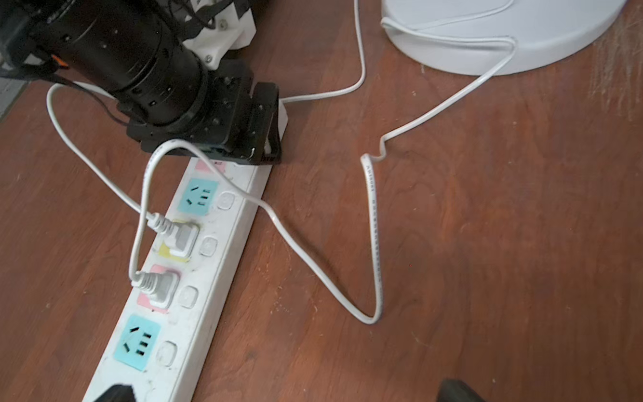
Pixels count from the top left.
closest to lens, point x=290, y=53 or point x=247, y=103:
Point x=247, y=103.
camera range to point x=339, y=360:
0.23 metres.
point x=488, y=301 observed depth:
0.23 metres.
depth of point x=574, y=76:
0.30 metres.
